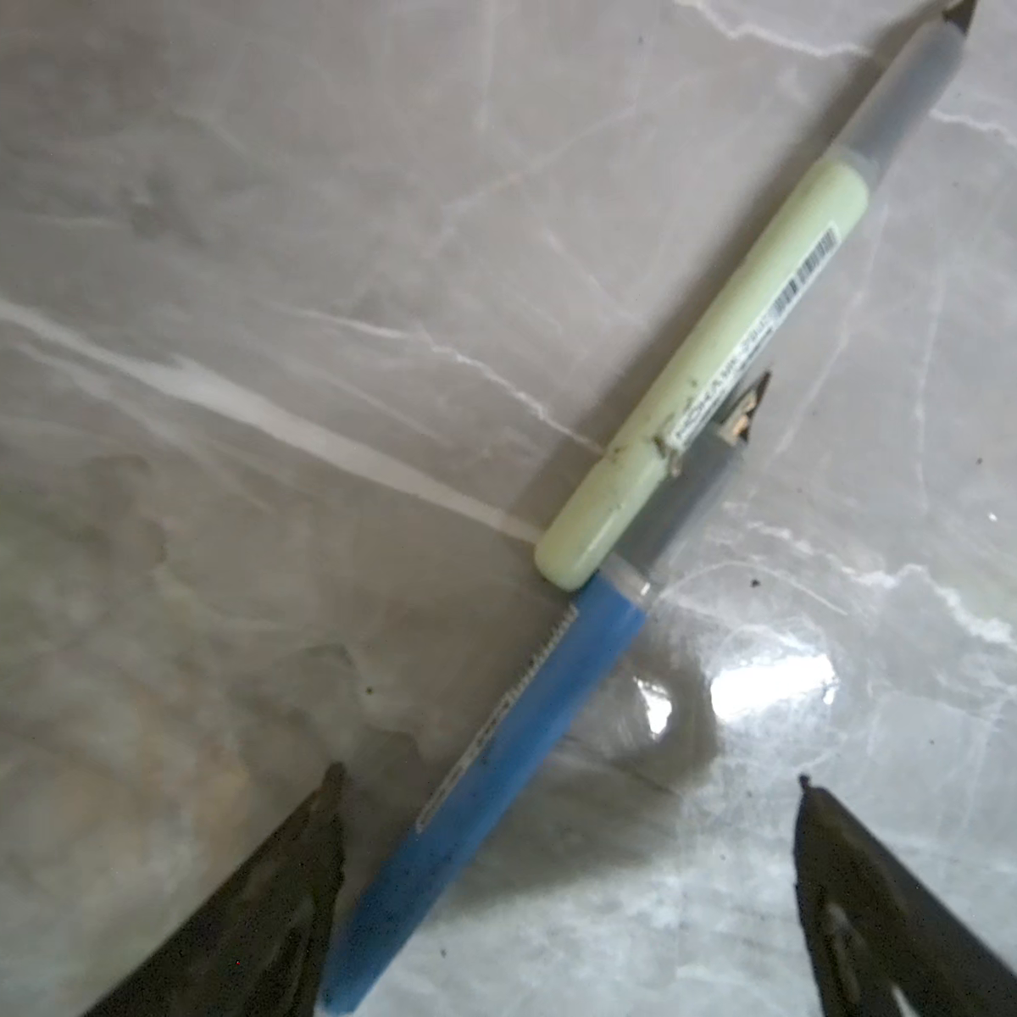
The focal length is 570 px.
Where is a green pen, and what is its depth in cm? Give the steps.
Location: (827, 202)
Opposite edges: (736, 270), (790, 311)
Span in pixels = sqrt((790 - 736)^2 + (311 - 270)^2) = 68 px
Real span: about 1.1 cm
Distance from the camera = focal length * real span / span in pixels = 570 * 1.1 / 68 = 9.2 cm
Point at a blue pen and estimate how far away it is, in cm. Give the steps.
Location: (584, 647)
Opposite edges: (524, 676), (577, 714)
Span in pixels = sqrt((577 - 524)^2 + (714 - 676)^2) = 65 px
Real span: about 1.1 cm
Distance from the camera = focal length * real span / span in pixels = 570 * 1.1 / 65 = 9.6 cm
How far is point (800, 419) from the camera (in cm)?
10.8
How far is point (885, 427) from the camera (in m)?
0.112
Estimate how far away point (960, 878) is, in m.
0.128
